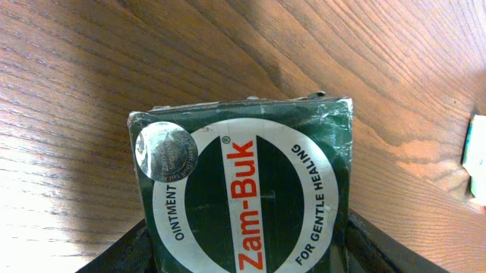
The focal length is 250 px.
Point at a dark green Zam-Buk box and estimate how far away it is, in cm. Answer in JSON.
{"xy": [244, 161], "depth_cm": 6.7}
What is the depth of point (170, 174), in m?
0.067
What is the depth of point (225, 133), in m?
0.066
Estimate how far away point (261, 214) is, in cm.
7.1
